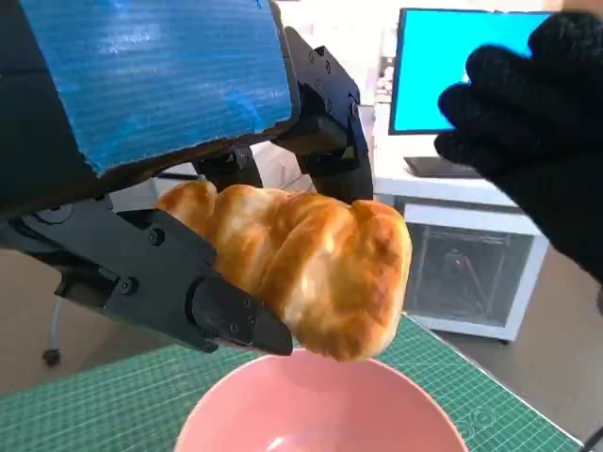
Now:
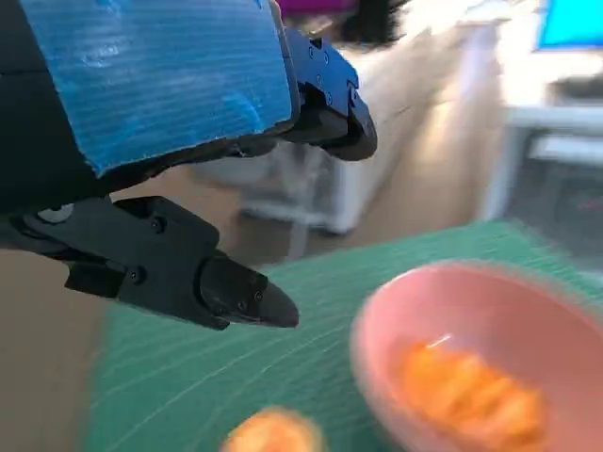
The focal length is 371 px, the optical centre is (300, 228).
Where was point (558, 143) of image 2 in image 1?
[420, 209]
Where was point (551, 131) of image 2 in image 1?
[413, 199]
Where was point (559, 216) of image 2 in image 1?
[432, 273]
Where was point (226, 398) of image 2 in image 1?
out of view
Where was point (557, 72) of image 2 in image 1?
[412, 149]
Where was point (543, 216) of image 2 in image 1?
[419, 274]
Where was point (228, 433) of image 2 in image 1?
out of view
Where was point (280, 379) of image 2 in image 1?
out of view
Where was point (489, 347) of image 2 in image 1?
[352, 433]
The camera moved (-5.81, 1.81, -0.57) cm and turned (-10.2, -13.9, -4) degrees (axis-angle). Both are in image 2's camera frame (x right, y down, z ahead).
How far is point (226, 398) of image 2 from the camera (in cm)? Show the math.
In image 1: out of view, so can't triangulate
Estimated depth ≈ 34.0 cm
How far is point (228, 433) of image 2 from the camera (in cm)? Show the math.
In image 1: out of view, so can't triangulate
Estimated depth ≈ 31.2 cm
